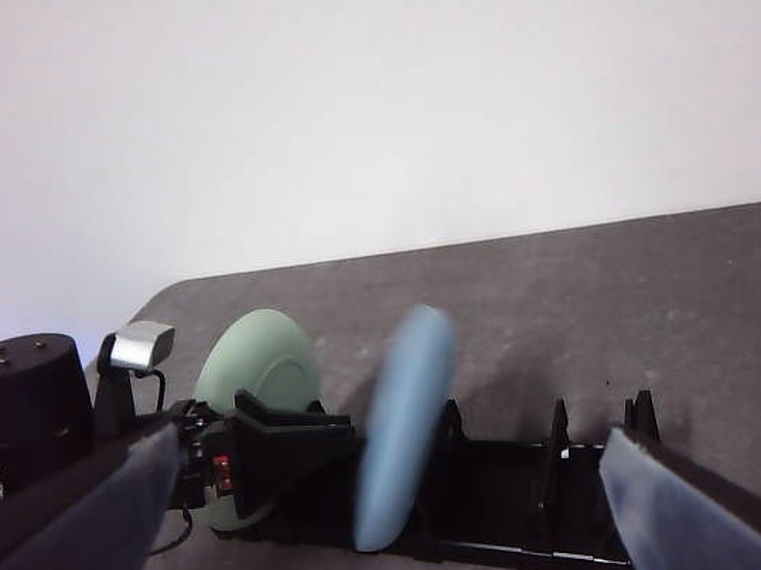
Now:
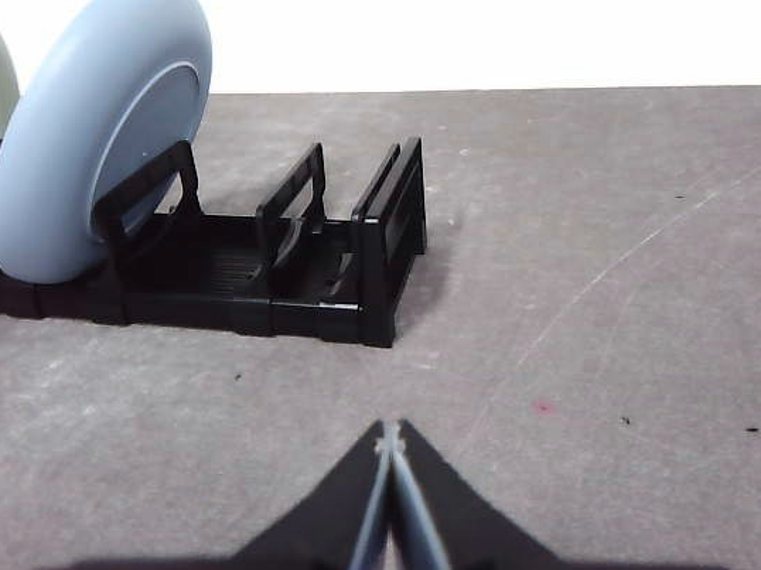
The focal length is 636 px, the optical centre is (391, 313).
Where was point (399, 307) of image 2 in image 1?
hidden
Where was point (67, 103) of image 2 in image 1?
[407, 472]
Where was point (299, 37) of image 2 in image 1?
[490, 196]
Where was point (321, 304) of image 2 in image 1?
[595, 559]
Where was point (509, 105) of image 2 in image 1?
[705, 237]
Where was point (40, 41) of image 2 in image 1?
[278, 230]
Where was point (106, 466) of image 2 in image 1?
out of view
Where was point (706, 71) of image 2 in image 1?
out of view
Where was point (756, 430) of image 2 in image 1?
out of view
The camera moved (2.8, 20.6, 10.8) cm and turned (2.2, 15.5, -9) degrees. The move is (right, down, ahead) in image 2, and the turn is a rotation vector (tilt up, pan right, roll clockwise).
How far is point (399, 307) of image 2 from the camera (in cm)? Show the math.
Same point in image 1: hidden, so can't triangulate
Depth by eye ≈ 38.4 cm
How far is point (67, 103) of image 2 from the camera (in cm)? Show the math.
Same point in image 1: (407, 472)
Lens distortion: small
Without the rotation = (407, 472) rotated by (-2.2, -15.5, 9) degrees = (203, 491)
Parallax in y = 491 - 103 = 388 px
Pixels from centre = 491 - 313 = 178 px
Depth = (focal length * move down - pixels from centre * move ahead) / parallax = (636 * 20.6 - 178 * 10.8) / 388 = (13101.6 - 1922.4) / 388 = 11179.2 / 388 = 28.8 cm
